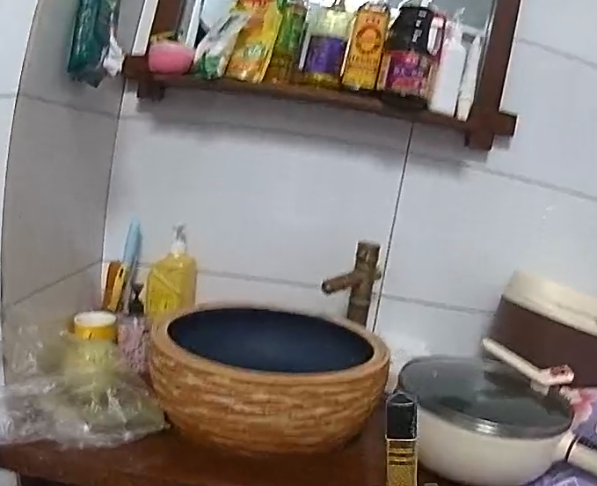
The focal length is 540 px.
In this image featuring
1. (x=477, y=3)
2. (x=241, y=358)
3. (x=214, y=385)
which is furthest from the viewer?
(x=477, y=3)

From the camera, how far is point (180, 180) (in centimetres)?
108.1

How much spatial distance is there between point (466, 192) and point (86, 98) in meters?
0.756

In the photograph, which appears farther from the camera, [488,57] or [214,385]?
[488,57]

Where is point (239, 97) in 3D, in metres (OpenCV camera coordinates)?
(-0.125, -0.295, 1.060)

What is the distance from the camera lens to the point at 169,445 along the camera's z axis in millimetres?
737

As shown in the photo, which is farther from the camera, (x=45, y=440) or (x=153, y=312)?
(x=153, y=312)

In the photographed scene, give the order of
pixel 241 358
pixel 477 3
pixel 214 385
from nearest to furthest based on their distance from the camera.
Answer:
pixel 214 385 < pixel 241 358 < pixel 477 3

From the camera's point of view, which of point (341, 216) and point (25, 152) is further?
point (341, 216)

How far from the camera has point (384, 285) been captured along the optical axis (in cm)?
109.3

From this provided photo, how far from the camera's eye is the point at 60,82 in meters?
0.782

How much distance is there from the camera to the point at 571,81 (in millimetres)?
1028

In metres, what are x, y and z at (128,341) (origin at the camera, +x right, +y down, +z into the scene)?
(-0.302, 0.158, 0.908)

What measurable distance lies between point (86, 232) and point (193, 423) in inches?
18.94

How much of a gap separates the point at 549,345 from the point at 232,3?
90.8 cm

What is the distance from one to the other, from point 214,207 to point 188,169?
95 mm

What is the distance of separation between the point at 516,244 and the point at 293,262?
468 mm

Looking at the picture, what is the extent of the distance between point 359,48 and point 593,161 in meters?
0.559

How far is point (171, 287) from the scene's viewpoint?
102.2 centimetres

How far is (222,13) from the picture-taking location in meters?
1.048

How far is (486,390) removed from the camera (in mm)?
768

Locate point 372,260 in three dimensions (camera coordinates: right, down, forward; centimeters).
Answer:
(13.6, 3.1, 99.6)

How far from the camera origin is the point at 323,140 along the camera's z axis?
1.065m
